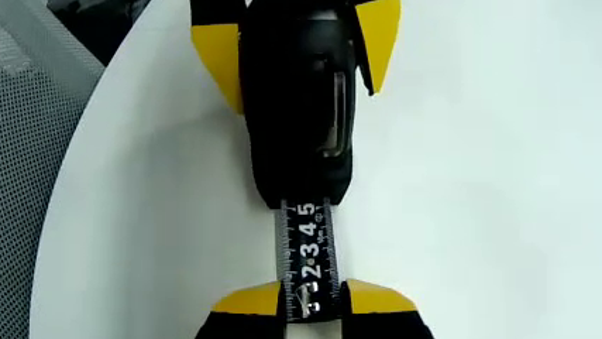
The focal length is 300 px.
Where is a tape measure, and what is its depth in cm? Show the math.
Position in the image: (306, 256)
Edge pixels: (277, 263), (335, 260)
Apparent size = √((335 − 277)² + (263 − 260)²) = 58 px
Actual size ≈ 2.5 cm
Distance = focal length × actual size ÷ apparent size = 300 × 2.5 ÷ 58 = 12.9 cm
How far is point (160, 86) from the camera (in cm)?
21.2
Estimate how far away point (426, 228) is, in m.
0.140
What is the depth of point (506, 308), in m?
0.110
